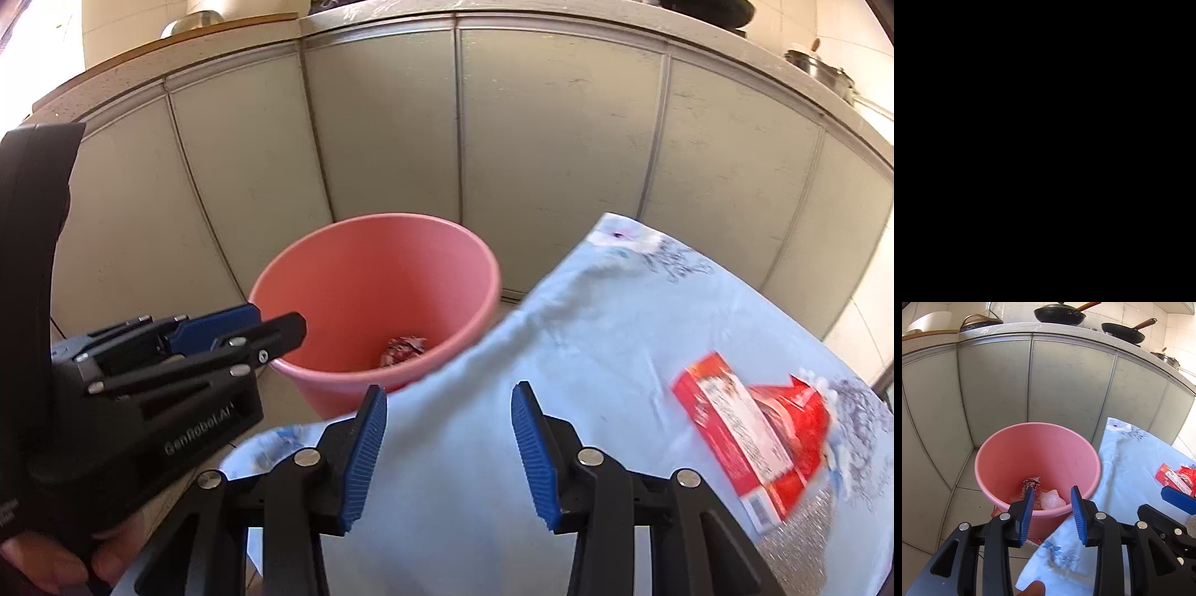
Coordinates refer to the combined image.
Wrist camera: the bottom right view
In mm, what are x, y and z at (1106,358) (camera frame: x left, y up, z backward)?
(-265, 432, -518)

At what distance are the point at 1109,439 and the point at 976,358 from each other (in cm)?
68.2

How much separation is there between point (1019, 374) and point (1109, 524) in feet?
2.22

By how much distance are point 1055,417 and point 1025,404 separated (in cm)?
17.9

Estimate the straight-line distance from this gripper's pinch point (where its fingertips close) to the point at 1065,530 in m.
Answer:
0.07

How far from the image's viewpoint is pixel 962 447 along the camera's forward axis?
70.8 cm

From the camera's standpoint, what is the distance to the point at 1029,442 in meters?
0.34

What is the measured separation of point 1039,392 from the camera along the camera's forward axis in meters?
0.65

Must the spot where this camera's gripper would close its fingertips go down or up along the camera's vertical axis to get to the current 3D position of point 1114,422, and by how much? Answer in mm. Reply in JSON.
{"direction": "up", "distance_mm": 122}

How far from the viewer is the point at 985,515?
1.870ft

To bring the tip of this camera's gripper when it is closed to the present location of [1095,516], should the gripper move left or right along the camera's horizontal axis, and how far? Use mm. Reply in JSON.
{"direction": "right", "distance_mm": 24}

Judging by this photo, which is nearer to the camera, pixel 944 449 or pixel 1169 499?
pixel 1169 499

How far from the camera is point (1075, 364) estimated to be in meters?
0.55

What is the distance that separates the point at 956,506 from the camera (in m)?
0.56

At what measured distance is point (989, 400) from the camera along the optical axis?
0.66m

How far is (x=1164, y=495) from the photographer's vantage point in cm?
11.1

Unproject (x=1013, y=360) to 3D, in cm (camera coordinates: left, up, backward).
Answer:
(16.8, 41.0, -53.5)

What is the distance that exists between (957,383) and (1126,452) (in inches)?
31.42

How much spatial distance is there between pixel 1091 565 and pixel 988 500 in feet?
2.11

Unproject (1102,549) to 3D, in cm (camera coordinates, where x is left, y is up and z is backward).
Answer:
(-2.4, -4.6, -4.8)

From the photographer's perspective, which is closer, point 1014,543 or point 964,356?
point 1014,543

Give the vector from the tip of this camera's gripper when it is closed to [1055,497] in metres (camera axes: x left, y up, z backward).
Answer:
(-0.016, -0.099, -0.260)

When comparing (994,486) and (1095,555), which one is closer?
(1095,555)

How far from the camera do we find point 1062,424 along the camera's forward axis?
2.536 ft

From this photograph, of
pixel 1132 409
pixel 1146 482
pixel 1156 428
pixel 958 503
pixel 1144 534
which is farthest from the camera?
pixel 1156 428

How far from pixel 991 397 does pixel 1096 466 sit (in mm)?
645

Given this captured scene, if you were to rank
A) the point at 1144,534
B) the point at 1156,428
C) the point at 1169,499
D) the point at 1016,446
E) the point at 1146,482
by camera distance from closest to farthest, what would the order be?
the point at 1144,534, the point at 1169,499, the point at 1146,482, the point at 1016,446, the point at 1156,428
